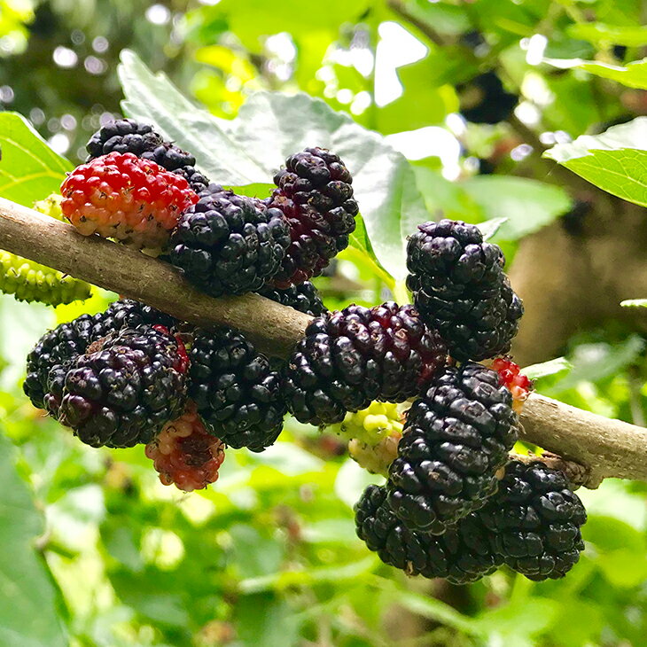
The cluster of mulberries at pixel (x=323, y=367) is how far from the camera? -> approximately 14.2 centimeters
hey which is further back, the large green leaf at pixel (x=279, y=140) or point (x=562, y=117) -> point (x=562, y=117)
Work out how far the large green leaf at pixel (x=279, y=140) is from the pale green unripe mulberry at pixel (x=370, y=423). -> approximately 6.3 centimeters
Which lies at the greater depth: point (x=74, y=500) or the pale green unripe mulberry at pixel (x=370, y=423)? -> point (x=74, y=500)
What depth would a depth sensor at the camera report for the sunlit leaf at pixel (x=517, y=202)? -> approximately 28.3 centimeters
